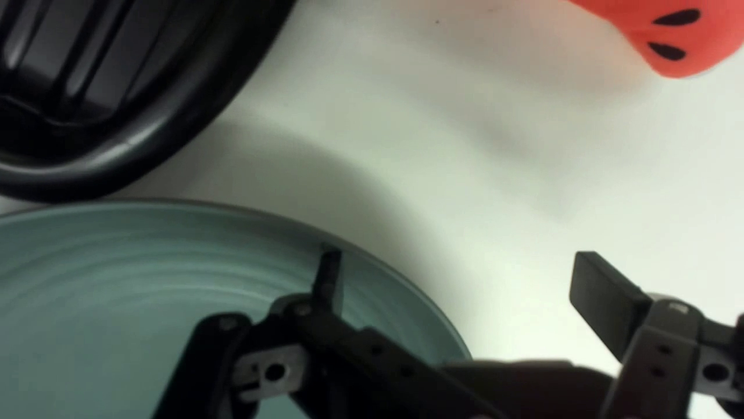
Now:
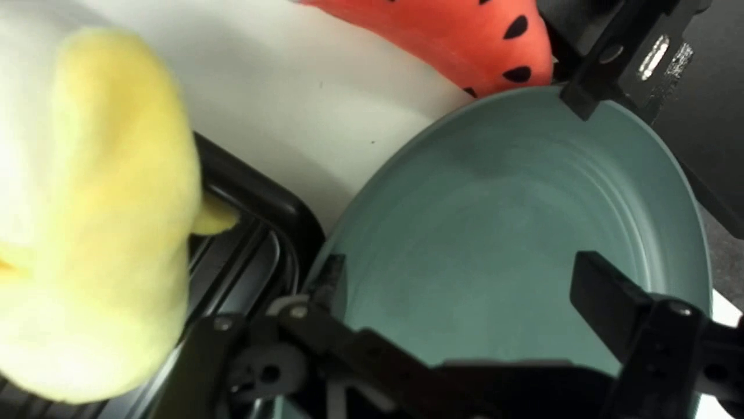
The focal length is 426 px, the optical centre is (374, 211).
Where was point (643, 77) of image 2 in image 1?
out of view
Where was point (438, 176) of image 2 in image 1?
out of view
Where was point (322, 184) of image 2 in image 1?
out of view
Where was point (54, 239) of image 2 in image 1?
out of view
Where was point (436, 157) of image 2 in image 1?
out of view
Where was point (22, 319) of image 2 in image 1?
out of view
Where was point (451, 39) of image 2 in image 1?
out of view
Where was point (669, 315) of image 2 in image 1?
on the gripper
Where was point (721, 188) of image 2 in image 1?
out of view
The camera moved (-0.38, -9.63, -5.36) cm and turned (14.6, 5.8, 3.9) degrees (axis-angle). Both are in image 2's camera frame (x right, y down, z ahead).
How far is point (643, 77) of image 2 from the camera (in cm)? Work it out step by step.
Same point in image 1: out of view, so can't triangulate
Depth by eye ≈ 15.9 cm
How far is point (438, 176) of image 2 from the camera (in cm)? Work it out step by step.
Same point in image 1: out of view, so can't triangulate
Depth by eye ≈ 18.4 cm
